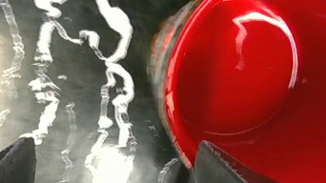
For the fingers to line up with the black mug at (284,78), the hand should shift 103 millimetres to the right.
The black mug at (284,78) lies ahead of the gripper tips, along the gripper axis, by 73 millimetres.
